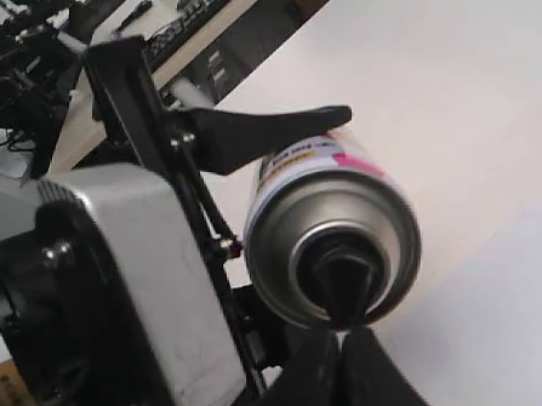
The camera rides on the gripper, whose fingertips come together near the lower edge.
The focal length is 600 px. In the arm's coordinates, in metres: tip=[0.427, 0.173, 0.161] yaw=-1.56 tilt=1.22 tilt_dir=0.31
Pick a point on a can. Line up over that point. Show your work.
Can: pixel (332, 241)
Spot straight below the gripper: below the picture
Gap right in the picture ≈ -0.009 m
Gap up in the picture ≈ 0.058 m
Picture right, in the arm's axes = (cos(yaw), sin(yaw)) = (cos(-1.56), sin(-1.56)) = (0.011, -1.000)
Picture up, in the arm's axes = (-sin(yaw), cos(yaw)) = (1.000, 0.011)
Move = gap right × picture right + gap up × picture up = -0.009 × (0.011, -1.000) + 0.058 × (1.000, 0.011) = (0.058, 0.010) m
Goal = tip + move = (0.427, 0.173) + (0.058, 0.010) = (0.485, 0.183) m
Distance to move = √(0.058² + 0.010²) = 0.059 m
Lined up already (within 0.02 m)? 0.059 ≥ 0.02, so no
